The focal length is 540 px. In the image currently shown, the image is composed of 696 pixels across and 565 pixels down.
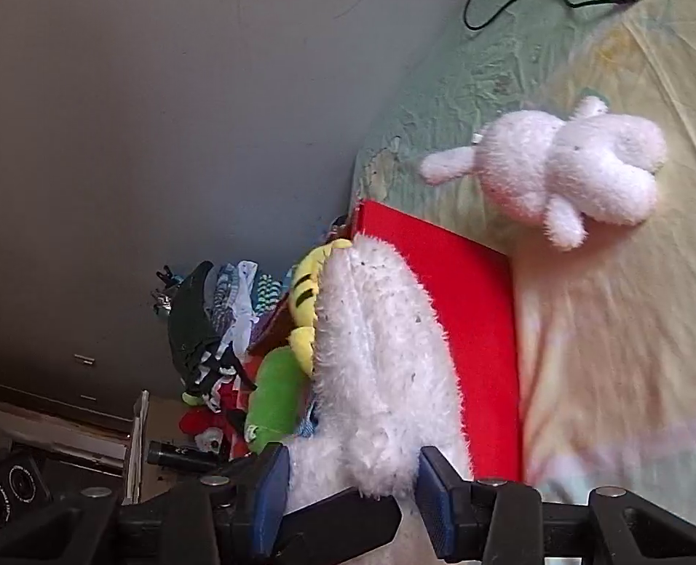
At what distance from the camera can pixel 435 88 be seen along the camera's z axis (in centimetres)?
64.8

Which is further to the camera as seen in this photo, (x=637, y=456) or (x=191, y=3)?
(x=191, y=3)

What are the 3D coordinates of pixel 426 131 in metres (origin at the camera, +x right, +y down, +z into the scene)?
(0.095, -0.185, 0.644)

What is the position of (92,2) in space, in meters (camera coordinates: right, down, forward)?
(-0.371, -0.417, 0.656)

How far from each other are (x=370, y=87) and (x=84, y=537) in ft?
2.61

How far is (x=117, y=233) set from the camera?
117.3 centimetres

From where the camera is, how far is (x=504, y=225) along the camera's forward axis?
0.43 meters

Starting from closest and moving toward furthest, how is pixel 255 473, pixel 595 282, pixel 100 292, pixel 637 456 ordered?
pixel 255 473 → pixel 637 456 → pixel 595 282 → pixel 100 292

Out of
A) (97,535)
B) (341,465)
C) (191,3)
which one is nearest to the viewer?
(97,535)

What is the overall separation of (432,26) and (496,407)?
54.9cm

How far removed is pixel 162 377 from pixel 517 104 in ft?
5.94

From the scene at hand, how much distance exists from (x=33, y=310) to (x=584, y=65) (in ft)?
5.65

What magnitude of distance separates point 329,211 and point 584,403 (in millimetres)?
810

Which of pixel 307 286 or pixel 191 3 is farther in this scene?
pixel 191 3

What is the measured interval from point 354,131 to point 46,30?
0.53m

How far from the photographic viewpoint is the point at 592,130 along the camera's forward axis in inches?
11.39

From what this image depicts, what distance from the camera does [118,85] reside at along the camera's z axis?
799mm

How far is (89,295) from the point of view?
56.93 inches

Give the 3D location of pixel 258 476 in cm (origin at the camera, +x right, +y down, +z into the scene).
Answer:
(-1.9, 4.0, 10.6)

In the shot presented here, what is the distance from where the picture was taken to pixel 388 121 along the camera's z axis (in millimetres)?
787

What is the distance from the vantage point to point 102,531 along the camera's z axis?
6.9 cm

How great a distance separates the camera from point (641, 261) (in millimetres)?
281

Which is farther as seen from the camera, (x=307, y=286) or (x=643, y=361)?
(x=307, y=286)
